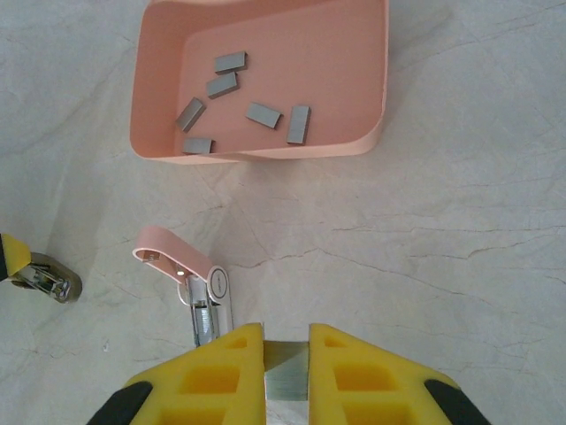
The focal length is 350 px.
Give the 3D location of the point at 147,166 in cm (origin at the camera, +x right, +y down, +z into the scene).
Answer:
(-11.4, -4.1, 30.1)

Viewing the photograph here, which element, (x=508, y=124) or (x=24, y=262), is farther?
(x=24, y=262)

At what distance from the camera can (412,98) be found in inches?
8.77

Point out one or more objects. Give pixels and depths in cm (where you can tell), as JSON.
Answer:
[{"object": "pink tray", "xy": [382, 80]}, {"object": "pink stapler", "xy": [190, 266], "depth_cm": 22.1}]

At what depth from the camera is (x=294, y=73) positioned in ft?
0.835

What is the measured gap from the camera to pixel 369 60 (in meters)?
0.234

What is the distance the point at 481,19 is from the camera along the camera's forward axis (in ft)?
0.698

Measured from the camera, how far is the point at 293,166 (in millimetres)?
249

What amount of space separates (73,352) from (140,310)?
85 millimetres

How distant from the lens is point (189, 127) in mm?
283

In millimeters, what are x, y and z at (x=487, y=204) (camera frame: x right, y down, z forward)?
(121, -5, 200)

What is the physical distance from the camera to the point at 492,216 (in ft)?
0.651

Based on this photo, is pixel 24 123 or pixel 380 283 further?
pixel 24 123

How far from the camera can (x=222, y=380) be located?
0.072 meters

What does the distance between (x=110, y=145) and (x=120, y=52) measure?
92mm

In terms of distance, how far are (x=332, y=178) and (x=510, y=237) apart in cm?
11.0

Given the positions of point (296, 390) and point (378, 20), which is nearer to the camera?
point (296, 390)

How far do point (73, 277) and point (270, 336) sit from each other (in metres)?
0.195
